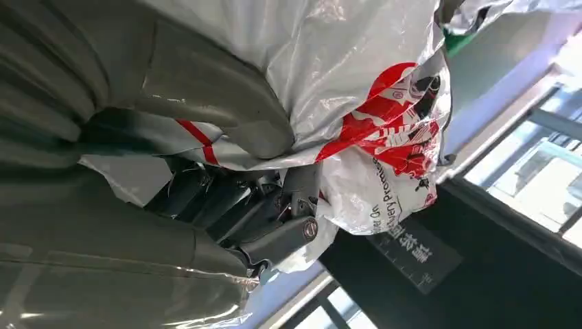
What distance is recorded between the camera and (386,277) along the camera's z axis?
0.274 metres

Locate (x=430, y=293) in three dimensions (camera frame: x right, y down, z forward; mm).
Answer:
(121, 110, 255)

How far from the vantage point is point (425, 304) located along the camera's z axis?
25.2 cm

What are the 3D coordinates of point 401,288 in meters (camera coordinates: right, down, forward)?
(0.099, 0.109, 0.265)

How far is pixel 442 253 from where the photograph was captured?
0.270 meters

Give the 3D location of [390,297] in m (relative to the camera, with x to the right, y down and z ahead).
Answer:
(0.088, 0.117, 0.263)

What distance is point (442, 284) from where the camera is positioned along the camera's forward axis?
10.07 inches

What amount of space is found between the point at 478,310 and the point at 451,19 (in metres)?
0.302

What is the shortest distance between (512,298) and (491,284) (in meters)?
0.016

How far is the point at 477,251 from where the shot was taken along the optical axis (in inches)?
10.32

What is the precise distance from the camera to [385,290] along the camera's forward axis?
0.268 meters

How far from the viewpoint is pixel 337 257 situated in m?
0.300

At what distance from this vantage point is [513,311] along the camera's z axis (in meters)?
0.230

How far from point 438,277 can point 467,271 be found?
24 millimetres

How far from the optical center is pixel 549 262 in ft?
0.791
